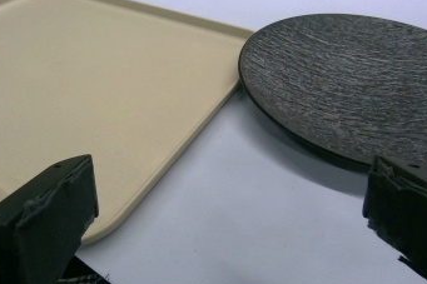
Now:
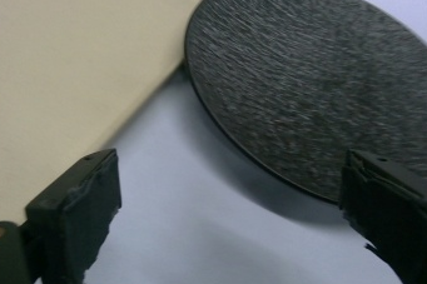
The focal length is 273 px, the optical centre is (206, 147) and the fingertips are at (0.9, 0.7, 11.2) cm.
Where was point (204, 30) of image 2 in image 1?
[253, 59]
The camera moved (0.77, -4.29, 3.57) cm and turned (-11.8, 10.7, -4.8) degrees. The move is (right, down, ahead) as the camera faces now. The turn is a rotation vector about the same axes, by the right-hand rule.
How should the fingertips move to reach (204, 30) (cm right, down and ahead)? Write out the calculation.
Same point in image 1: (253, 59)
Lens distortion: small
With the camera's turn undone = (253, 59) rotated by (11.8, -10.7, 4.8) degrees = (214, -4)
Shift in y = -4 - 30 = -34 px
Pixels from centre = -4 - 147 = -151 px
Depth = (focal length · move down - pixels from centre · move ahead) / shift = (273 · (-4.29) - (-151) · 3.57) / (-34) = (-1171.17 - (-539.07)) / (-34) = -632.1 / (-34) = 18.6 cm
Right of the camera = (x - centre x) · depth / focal length = (204 - 206) · 18.6 / 273 = -0.1 cm
Down from the camera = (y - centre y) · depth / focal length = (30 - 147) · 18.6 / 273 = -8.0 cm
From the fingertips = (right, down, depth) - fingertips = (-0.1, -8.0, 18.6) - (0.9, 0.7, 11.2) = (-1.0, -8.7, 7.4) cm
Between the fingers? no
